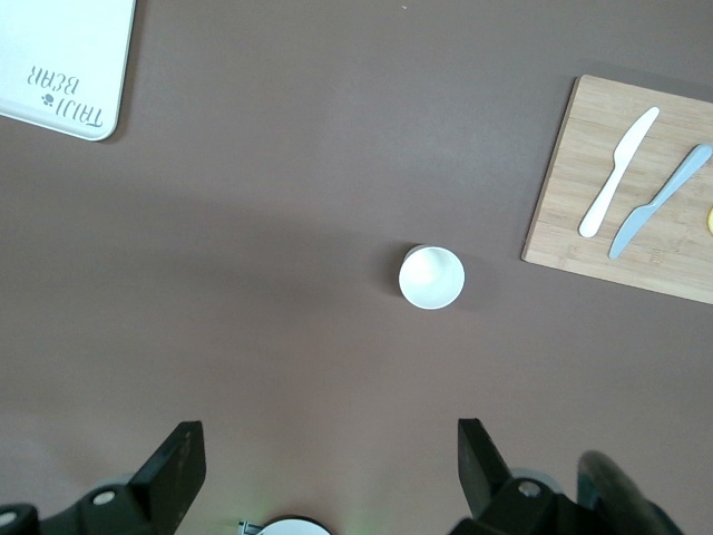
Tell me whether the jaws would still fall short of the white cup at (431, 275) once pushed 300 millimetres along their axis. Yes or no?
Yes
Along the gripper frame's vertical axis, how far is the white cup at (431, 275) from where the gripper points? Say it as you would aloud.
Two millimetres up
